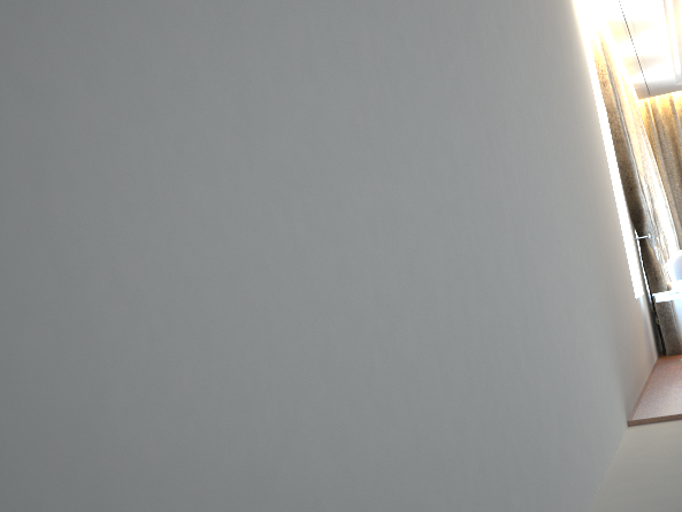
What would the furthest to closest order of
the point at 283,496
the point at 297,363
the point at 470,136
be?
1. the point at 470,136
2. the point at 297,363
3. the point at 283,496

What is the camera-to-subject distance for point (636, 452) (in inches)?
243

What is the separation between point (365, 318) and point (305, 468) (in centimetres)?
53

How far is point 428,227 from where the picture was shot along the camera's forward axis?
301cm

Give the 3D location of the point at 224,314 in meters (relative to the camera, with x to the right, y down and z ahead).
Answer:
(-0.19, 0.09, 1.67)

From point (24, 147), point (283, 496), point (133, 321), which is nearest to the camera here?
point (24, 147)

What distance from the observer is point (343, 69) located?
2.50m

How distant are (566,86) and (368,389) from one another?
6117mm

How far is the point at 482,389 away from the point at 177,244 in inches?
74.7

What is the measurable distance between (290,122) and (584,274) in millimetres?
4809

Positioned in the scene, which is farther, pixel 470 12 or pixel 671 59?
pixel 671 59

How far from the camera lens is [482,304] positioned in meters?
3.51

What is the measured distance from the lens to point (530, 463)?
3772 mm

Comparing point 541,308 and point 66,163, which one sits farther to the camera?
point 541,308

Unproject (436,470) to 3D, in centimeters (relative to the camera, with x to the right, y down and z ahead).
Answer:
(24, 54, 262)

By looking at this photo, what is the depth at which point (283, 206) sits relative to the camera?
6.50 ft

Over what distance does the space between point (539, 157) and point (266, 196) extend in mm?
3947

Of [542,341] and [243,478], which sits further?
[542,341]

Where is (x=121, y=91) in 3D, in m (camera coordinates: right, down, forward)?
(-0.32, -0.24, 1.48)

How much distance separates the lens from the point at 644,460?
19.2 ft

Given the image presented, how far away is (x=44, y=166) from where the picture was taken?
50.3 inches

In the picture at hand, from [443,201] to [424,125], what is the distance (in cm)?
25

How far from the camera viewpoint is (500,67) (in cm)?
491
